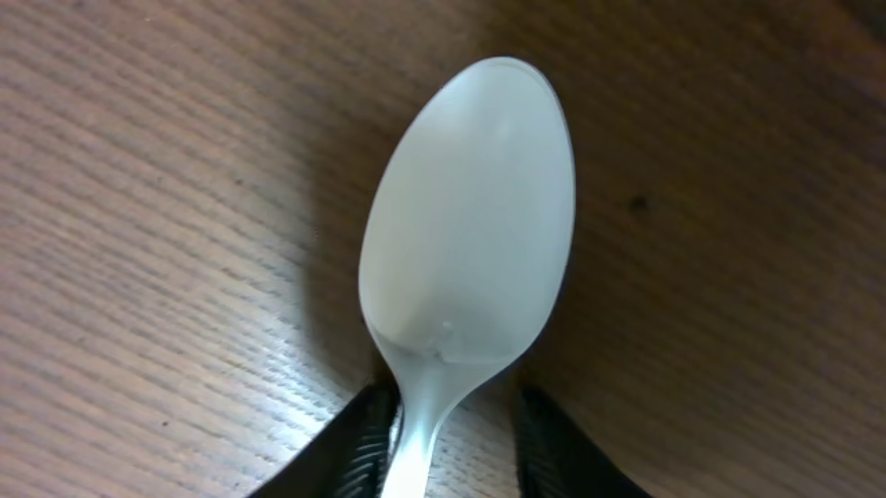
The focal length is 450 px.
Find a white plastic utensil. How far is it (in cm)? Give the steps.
Position in the image: (472, 216)
Endpoints: (362, 257), (552, 302)
Span in the image = √((552 − 362)² + (302 − 257)²) = 195 px
True span ≈ 3.7 cm
Depth = focal length × true span / span in the image = 450 × 3.7 / 195 = 8.5 cm
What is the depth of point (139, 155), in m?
0.08
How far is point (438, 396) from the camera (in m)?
0.09
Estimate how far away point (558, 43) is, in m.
0.08
